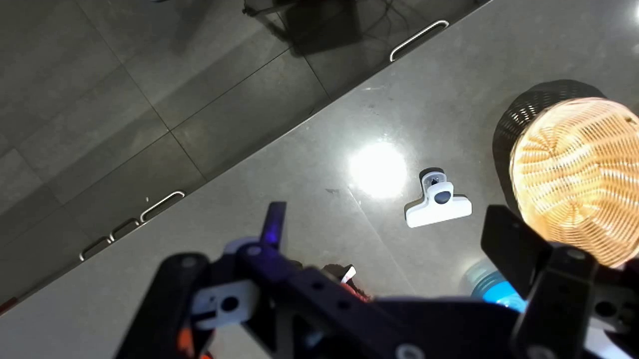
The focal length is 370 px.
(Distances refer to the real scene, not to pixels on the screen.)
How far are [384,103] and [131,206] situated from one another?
137.1 cm

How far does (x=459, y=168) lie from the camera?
0.50 m

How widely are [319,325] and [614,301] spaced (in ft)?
0.31

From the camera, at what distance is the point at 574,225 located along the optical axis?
0.51 m

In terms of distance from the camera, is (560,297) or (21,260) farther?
(21,260)

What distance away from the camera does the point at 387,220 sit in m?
0.53

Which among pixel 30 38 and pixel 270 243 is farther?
pixel 30 38

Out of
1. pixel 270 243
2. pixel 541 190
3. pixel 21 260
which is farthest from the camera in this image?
pixel 21 260

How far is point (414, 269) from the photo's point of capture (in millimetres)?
543

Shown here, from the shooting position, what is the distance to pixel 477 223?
1.709 feet

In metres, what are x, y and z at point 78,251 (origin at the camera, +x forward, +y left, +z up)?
(1.597, 1.052, -0.313)

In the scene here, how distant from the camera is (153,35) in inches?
52.97

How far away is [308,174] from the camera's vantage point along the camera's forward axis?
515 millimetres

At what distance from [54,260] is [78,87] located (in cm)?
77.7

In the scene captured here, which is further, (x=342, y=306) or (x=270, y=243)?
(x=270, y=243)

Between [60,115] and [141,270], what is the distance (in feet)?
3.96

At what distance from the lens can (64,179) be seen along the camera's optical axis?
150.2 cm

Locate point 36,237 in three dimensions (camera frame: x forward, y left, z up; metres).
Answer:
(1.580, 1.221, -0.250)

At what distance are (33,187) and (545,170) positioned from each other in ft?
5.95

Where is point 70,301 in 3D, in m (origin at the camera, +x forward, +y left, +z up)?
(0.587, 0.400, -0.197)

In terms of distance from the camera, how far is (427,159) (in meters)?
0.50

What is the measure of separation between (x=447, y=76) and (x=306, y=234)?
11.45 inches

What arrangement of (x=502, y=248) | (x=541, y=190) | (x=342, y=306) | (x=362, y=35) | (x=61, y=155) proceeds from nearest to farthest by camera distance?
(x=342, y=306) → (x=502, y=248) → (x=541, y=190) → (x=362, y=35) → (x=61, y=155)
